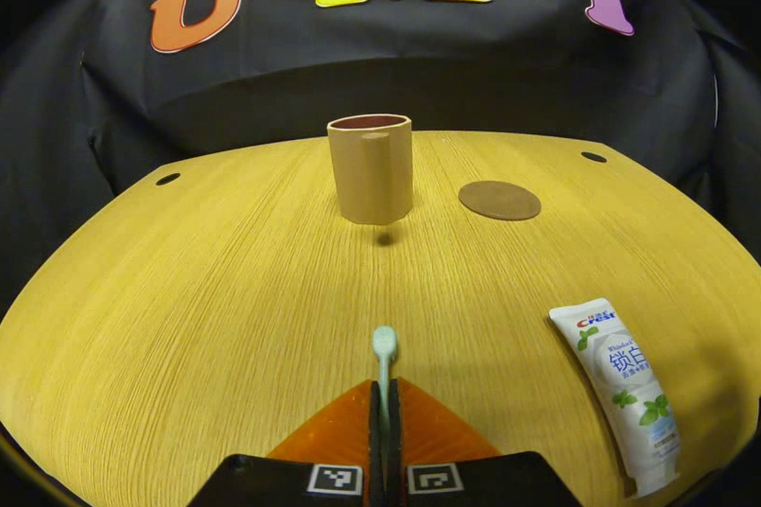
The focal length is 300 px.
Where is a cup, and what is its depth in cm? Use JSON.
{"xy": [371, 136], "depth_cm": 18.9}
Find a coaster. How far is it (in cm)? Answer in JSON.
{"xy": [500, 201], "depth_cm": 28.9}
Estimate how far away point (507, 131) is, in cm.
52.1
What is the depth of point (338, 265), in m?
0.23
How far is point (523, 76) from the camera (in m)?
0.43
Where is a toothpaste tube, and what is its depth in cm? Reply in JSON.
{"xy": [618, 368], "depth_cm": 11.6}
